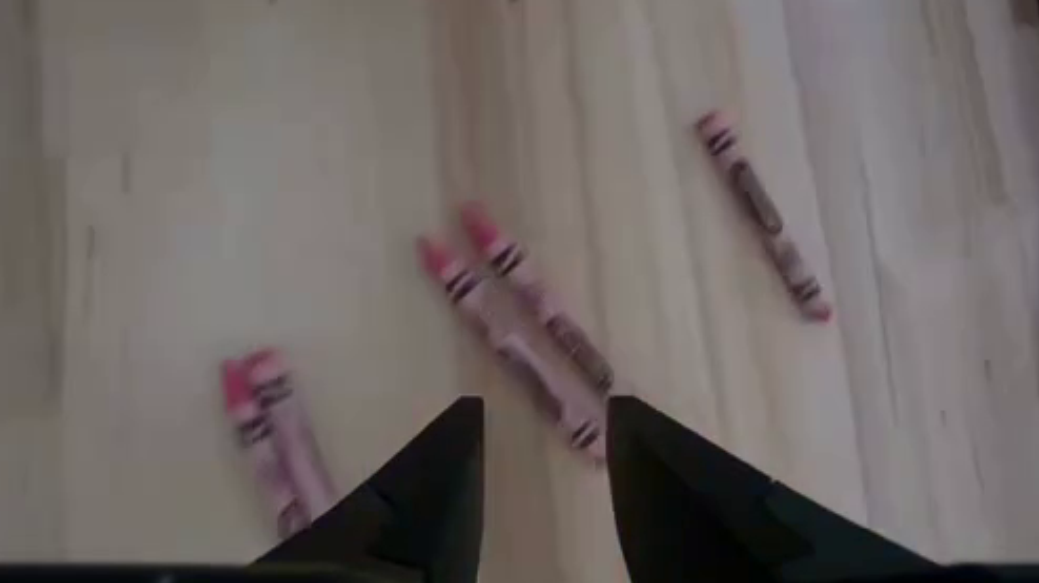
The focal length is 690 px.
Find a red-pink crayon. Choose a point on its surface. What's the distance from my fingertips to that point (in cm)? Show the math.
Where the fingertips would meet: pixel (553, 420), depth ≈ 10.9 cm
Red-pink crayon: pixel (716, 131), depth ≈ 24.5 cm
Forward = object depth − fingertip depth = 24.5 − 10.9 = 13.6 cm
Right of the fingertips ≈ 7.2 cm
Down from the fingertips ≈ -8.1 cm
Straight-line distance = √(forward² + right² + down²) = √(13.6² + 7.2² + (-8.1)²) = 17.4 cm
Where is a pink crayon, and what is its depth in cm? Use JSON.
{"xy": [579, 419], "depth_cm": 21.9}
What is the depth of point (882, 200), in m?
0.260
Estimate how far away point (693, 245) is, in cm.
23.7
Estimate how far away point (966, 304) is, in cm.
26.5
